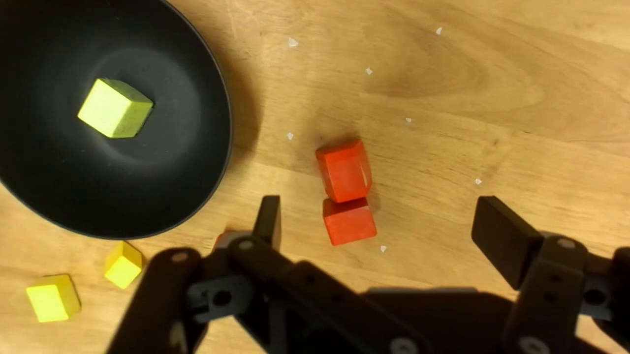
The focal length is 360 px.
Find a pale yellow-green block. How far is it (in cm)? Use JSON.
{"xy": [116, 107], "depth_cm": 26.0}
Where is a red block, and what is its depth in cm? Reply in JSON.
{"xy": [348, 220], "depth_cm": 27.6}
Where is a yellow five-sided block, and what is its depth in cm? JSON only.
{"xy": [123, 262], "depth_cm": 31.3}
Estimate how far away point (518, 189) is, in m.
0.307
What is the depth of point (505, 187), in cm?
30.7
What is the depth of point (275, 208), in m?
0.142
